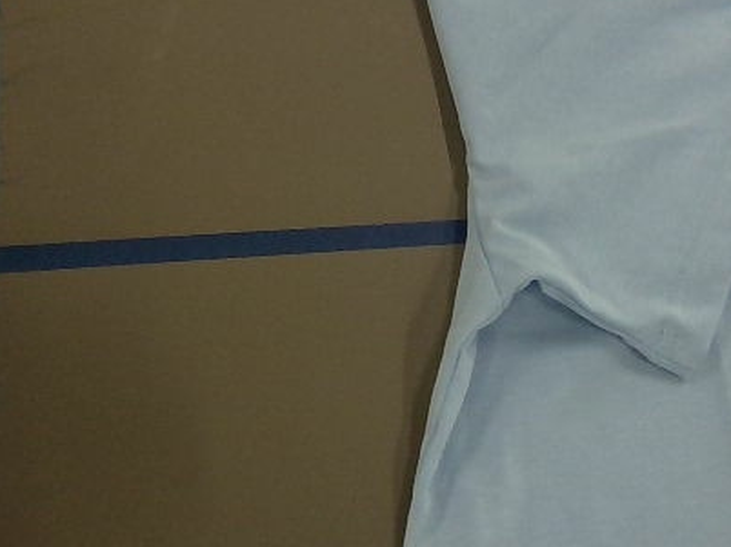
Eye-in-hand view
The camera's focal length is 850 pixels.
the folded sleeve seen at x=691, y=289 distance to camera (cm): 33.7
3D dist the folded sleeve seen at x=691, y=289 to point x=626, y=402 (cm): 5.5
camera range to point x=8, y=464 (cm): 29.0
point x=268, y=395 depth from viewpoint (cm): 30.7
